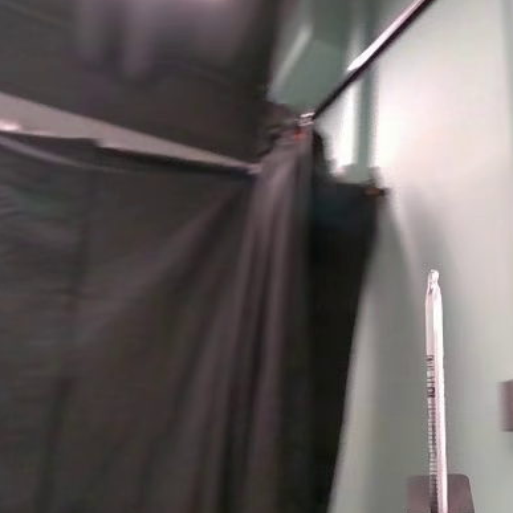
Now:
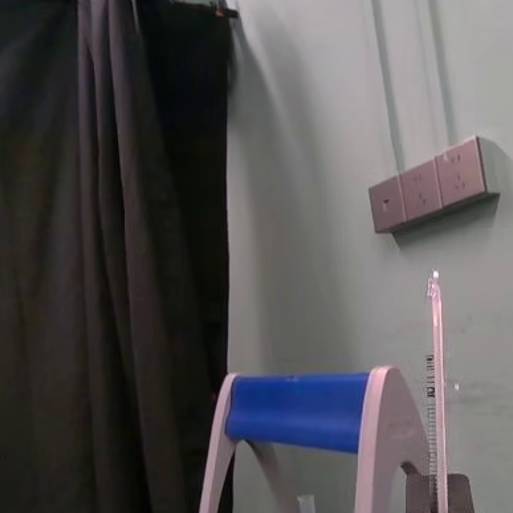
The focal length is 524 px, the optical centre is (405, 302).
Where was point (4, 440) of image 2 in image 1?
out of view
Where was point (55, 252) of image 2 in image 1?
[191, 400]
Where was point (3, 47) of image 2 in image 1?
[192, 218]
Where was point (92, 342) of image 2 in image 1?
[206, 500]
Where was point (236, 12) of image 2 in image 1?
[385, 191]
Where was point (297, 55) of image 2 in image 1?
[439, 236]
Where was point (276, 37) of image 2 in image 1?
[420, 218]
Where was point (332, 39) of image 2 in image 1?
[476, 228]
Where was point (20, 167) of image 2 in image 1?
[180, 319]
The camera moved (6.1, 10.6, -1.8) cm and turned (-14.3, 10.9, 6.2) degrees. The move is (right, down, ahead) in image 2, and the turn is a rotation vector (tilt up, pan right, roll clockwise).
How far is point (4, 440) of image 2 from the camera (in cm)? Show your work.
Match in image 1: out of view, so can't triangulate
Depth by eye: about 104.8 cm
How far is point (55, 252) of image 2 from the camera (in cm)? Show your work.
Match in image 1: (191, 400)
Lens distortion: small
Without the rotation = (191, 400) rotated by (14.3, -10.9, -6.2) degrees = (76, 301)
Shift in y = 301 - 252 = 49 px
Pixels from centre = 301 - 302 = -1 px
Depth = (focal length * move down - pixels from centre * move ahead) / shift = (524 * 10.6 - (-1) * (-1.8)) / 49 = (5554.4 - 1.8) / 49 = 5552.6 / 49 = 113.3 cm
